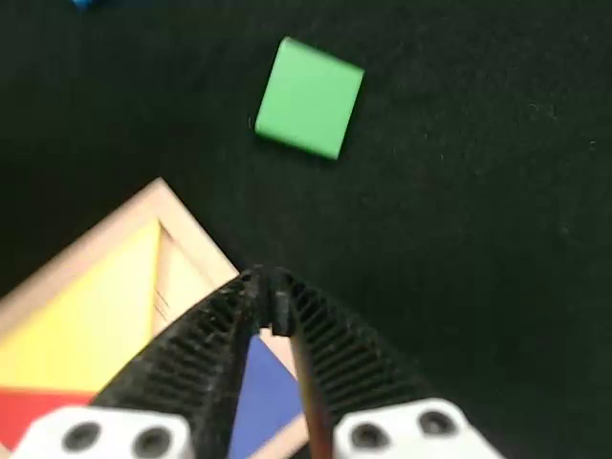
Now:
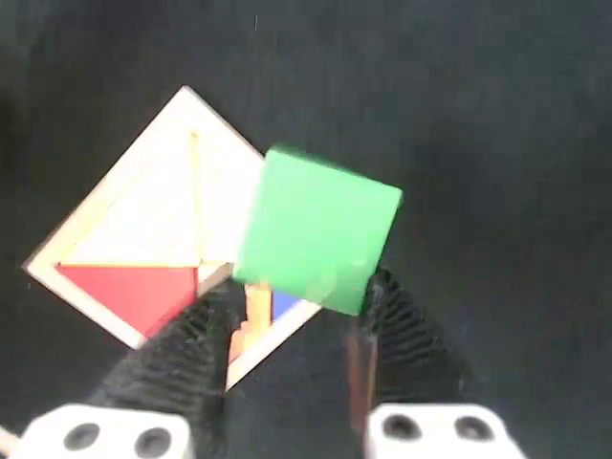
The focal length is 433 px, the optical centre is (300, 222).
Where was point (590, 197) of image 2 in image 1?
[566, 341]
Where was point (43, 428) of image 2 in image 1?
on the gripper
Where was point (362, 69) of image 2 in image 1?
[350, 192]
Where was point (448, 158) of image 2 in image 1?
[431, 290]
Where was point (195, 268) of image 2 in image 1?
hidden
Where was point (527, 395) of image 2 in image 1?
out of view
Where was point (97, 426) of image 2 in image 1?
on the gripper
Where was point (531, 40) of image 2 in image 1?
[508, 183]
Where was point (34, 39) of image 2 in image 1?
out of view
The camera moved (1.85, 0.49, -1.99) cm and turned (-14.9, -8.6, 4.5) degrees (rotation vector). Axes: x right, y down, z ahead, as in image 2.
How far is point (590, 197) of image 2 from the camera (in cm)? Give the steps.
Same point in image 1: (566, 341)
Lens distortion: small
With the camera's turn undone = (566, 341) rotated by (14.9, 8.6, -4.5) degrees = (660, 207)
Disparity in x = 660 - 590 = 70 px
Pixels from centre = 660 - 300 = 360 px
Depth = (focal length * move right - pixels from centre * move ahead) / disparity = (433 * 1.85 - 360 * (-1.99)) / 70 = (801.05 - (-716.4)) / 70 = 1517.45 / 70 = 21.7 cm
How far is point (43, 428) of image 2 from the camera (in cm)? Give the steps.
Same point in image 1: it moves with the camera, so can't triangulate
Estimated depth ~ 7.5 cm
